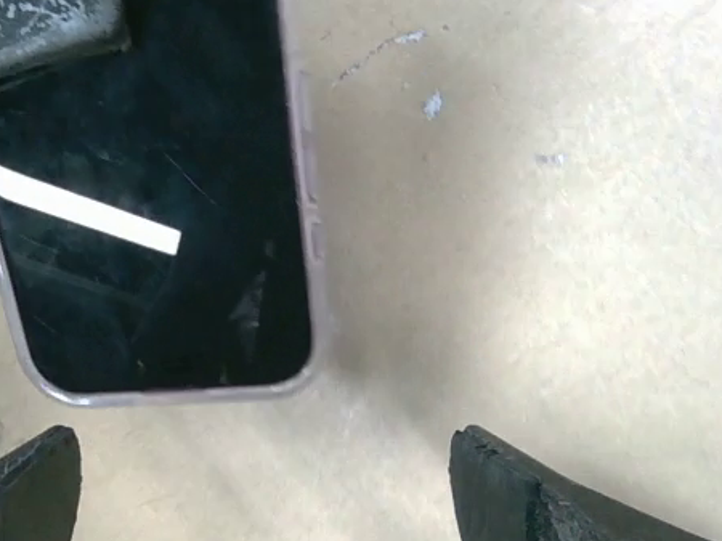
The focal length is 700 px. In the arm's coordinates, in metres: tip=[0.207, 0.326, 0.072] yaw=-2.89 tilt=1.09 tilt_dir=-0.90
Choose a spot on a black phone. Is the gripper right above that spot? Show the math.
Black phone: at (133, 148)
Going straight down, the gripper lands at: (396, 430)
Offset right in the picture: about -0.017 m
Offset up in the picture: about 0.060 m
Picture right, in the arm's axes = (cos(yaw), sin(yaw)) = (cos(-2.89), sin(-2.89)) = (-0.969, -0.249)
Picture up, in the arm's axes = (-sin(yaw), cos(yaw)) = (0.249, -0.969)
Move = offset right * picture right + offset up * picture up = -0.017 * (-0.969, -0.249) + 0.060 * (0.249, -0.969) = (0.031, -0.054) m
Target = tip + move = (0.207, 0.326) + (0.031, -0.054) = (0.238, 0.272) m
Length of the move = sqrt(0.031^2 + (-0.054)^2) = 0.062 m
Lined up (within 0.02 m)? 0.062 >= 0.02, so no
